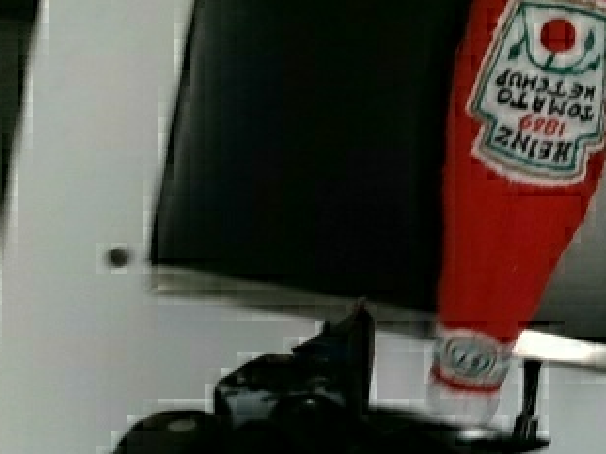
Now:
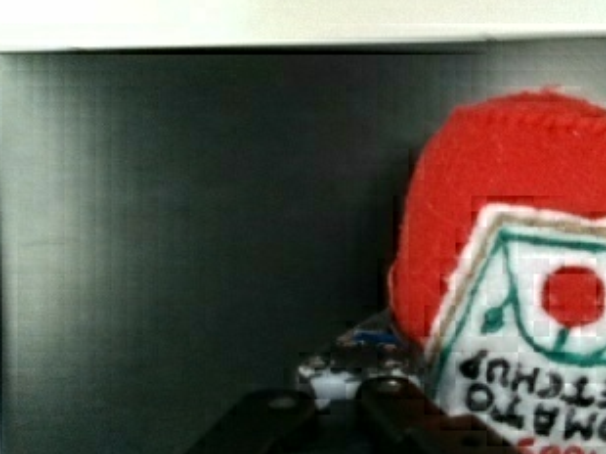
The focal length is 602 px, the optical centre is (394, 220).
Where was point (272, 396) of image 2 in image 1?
on the gripper
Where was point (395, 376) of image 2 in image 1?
on the gripper
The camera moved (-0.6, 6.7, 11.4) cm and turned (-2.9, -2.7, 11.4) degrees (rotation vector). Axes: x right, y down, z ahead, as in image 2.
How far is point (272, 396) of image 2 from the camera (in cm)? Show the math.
Match in image 1: it moves with the camera, so can't triangulate
Depth by eye: about 10.5 cm
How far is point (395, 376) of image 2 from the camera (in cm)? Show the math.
Match in image 1: it moves with the camera, so can't triangulate
Depth by eye: about 11.4 cm
